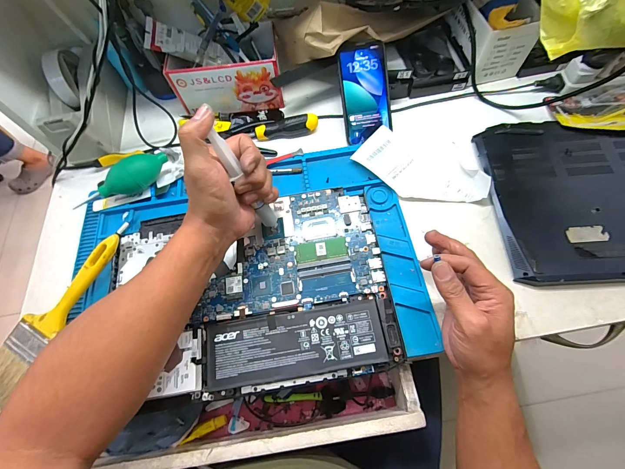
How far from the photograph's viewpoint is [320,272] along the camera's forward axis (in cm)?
39.0

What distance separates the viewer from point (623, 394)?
95.4 cm

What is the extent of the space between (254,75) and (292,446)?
520 mm

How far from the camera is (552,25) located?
29.5 cm

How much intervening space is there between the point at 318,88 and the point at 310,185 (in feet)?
0.712

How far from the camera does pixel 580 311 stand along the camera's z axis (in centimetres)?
36.7

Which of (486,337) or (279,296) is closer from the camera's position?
(486,337)

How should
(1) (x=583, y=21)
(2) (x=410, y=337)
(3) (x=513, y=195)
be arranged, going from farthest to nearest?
(3) (x=513, y=195)
(2) (x=410, y=337)
(1) (x=583, y=21)

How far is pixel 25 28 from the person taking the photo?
1.546 feet

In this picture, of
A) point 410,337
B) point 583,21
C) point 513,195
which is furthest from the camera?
point 513,195

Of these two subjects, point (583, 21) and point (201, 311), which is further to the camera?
point (201, 311)

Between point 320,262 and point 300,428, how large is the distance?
0.206 metres

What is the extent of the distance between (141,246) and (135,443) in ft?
0.878

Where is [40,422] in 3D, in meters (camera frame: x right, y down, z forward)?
(-0.217, 0.150, 0.240)

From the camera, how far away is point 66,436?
247 millimetres

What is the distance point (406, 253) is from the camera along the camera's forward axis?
1.340 ft

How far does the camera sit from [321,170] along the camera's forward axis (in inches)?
18.65

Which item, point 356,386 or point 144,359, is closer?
point 144,359

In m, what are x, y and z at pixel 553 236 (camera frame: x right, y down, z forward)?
(0.317, 0.003, 0.395)

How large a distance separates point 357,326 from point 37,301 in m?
0.442

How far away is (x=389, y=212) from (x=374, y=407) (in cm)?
27.6

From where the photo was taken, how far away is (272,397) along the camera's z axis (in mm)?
429

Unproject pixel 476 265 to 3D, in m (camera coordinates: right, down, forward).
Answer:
(0.173, 0.032, 0.317)
